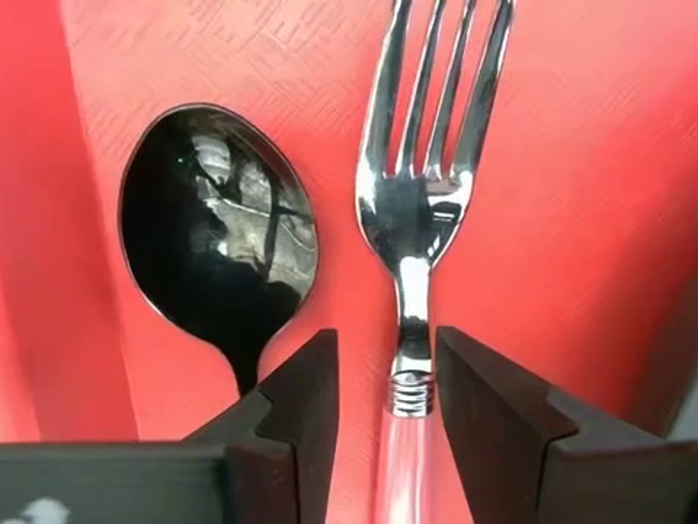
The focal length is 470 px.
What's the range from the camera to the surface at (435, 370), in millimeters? 107 mm.
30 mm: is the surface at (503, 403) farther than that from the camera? Yep.
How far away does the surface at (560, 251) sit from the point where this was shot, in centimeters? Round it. 12 cm.
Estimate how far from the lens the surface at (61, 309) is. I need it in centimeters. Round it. 9 cm.
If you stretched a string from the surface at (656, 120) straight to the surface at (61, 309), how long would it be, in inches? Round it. 6 in.
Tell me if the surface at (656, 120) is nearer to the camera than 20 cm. Yep.
